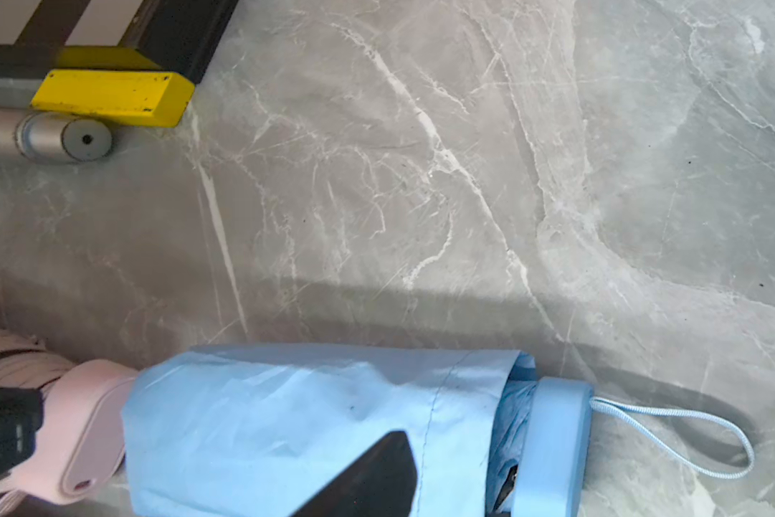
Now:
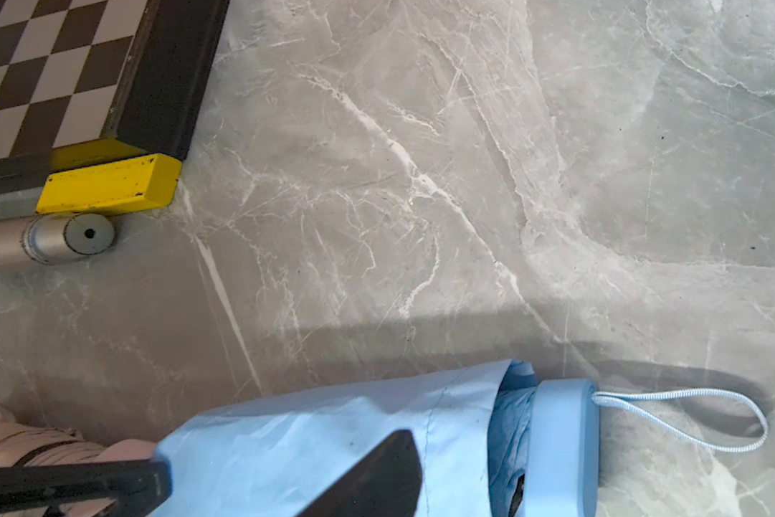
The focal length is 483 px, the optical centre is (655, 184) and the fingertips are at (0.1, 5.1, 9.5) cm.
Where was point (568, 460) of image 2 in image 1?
[562, 460]
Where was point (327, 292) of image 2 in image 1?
[330, 247]
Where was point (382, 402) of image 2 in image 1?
[387, 371]
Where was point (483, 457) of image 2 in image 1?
[486, 444]
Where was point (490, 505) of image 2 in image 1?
[484, 492]
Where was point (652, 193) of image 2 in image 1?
[672, 214]
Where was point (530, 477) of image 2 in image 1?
[523, 469]
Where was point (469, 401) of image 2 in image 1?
[477, 386]
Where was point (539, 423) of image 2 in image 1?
[537, 418]
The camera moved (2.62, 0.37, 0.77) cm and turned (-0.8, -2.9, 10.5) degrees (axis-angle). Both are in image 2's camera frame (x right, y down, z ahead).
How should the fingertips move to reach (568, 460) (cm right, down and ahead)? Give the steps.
Match in image 1: (562, 460)
Lens distortion: small
Corrected for the turn = (562, 460) rotated by (0.8, 2.9, -10.5) degrees = (638, 460)
Parallax in x = 638 - 568 = 70 px
Pixels from centre = 638 - 655 = -17 px
Depth = (focal length × move right - pixels from centre × move ahead) / parallax = (483 × 2.62 - (-17) × 0.77) / 70 = (1265.46 - (-13.09)) / 70 = 1278.55 / 70 = 18.3 cm
Right of the camera ≈ -3.3 cm
Down from the camera ≈ 9.8 cm
Offset = (right, down, depth) - fingertips = (-3.3, 9.8, 18.3) - (0.1, 5.1, 9.5) = (-3.4, 4.7, 8.8) cm
If I closed now, would that point be between the fingertips? no
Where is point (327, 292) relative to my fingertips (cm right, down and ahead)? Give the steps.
Match in image 1: (330, 247)
Lens distortion: small
Corrected for the turn = (330, 247) rotated by (0.8, 2.9, -10.5) degrees = (381, 292)
Parallax in x = 381 - 327 = 54 px
Pixels from centre = 381 - 655 = -274 px
Depth = (focal length × move right - pixels from centre × move ahead) / parallax = (483 × 2.62 - (-274) × 0.77) / 54 = (1265.46 - (-210.98)) / 54 = 1476.44 / 54 = 27.3 cm
Right of the camera ≈ -18.5 cm
Down from the camera ≈ 5.7 cm
Offset = (right, down, depth) - fingertips = (-18.5, 5.7, 27.3) - (0.1, 5.1, 9.5) = (-18.6, 0.6, 17.8) cm
If I closed now, would that point be between the fingertips? no
